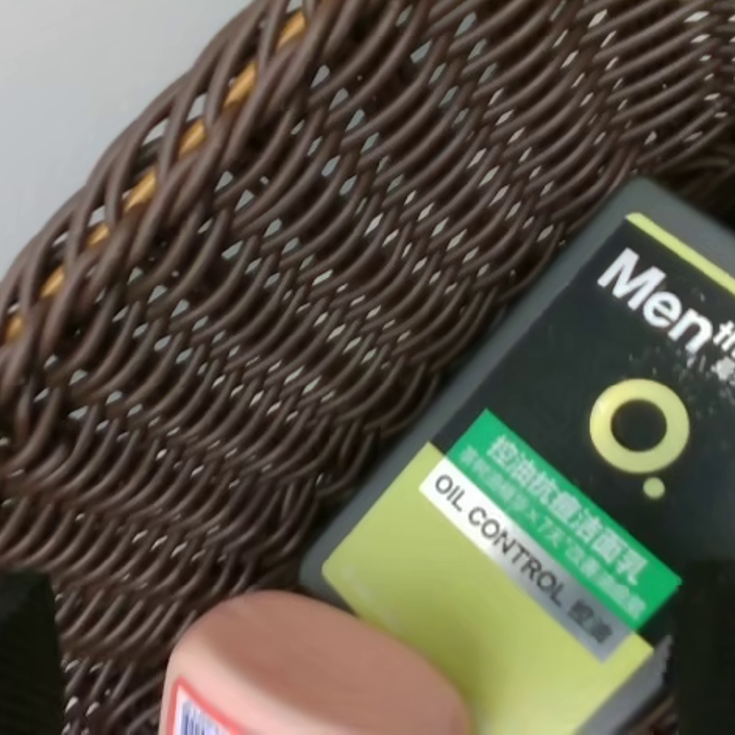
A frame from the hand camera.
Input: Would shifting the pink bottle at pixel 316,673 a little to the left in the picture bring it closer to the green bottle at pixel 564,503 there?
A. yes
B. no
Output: B
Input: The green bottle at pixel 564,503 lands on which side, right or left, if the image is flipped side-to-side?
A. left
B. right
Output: A
